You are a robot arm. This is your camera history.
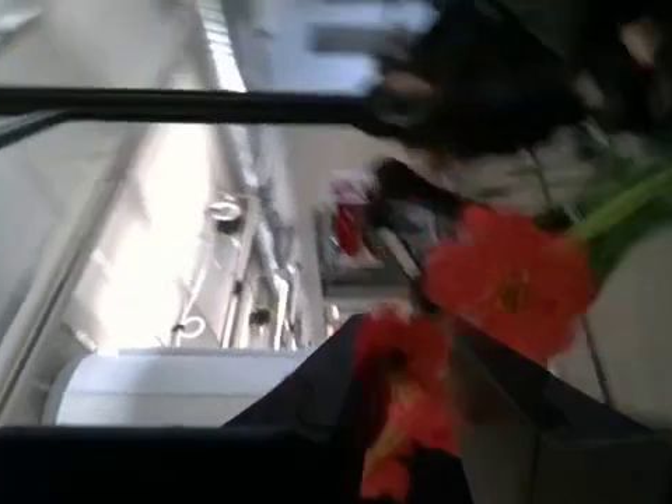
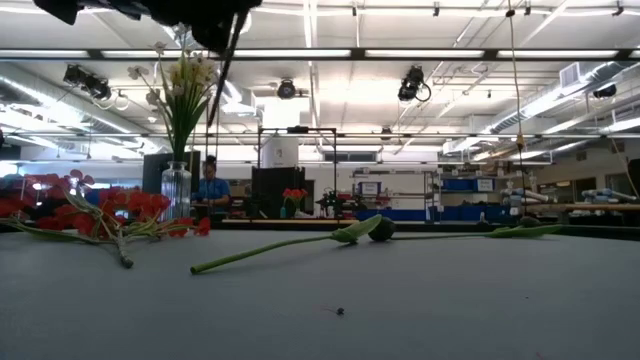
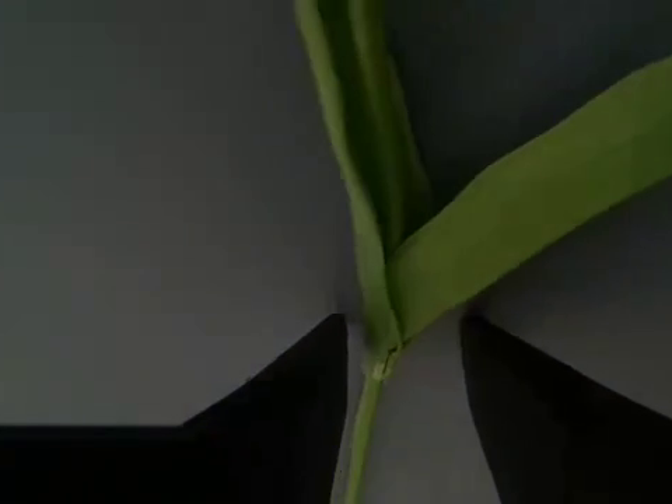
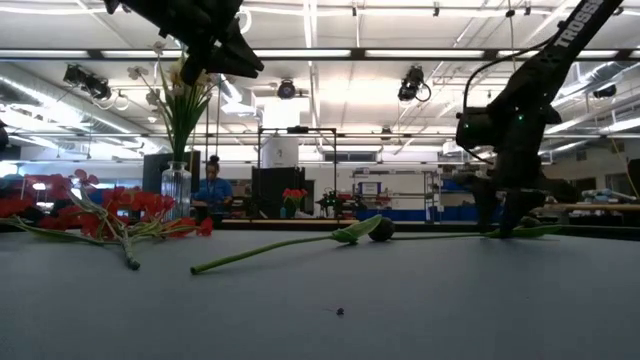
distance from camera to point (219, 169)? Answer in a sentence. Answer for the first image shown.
I'd say 4.51 meters.
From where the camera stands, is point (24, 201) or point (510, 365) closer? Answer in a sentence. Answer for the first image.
It looks like point (510, 365) is nearer.
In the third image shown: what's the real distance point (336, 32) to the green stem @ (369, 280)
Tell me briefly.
About 0.05 meters, straight-line.
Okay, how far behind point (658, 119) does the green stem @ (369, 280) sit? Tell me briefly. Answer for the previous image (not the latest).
Roughly 0.03 meters.
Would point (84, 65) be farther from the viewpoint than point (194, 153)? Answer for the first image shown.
no
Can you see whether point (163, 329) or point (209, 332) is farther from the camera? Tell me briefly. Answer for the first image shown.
point (209, 332)
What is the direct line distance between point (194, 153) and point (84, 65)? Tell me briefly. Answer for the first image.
About 1.45 meters.
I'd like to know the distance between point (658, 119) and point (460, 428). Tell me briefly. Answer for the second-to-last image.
About 0.09 meters, straight-line.
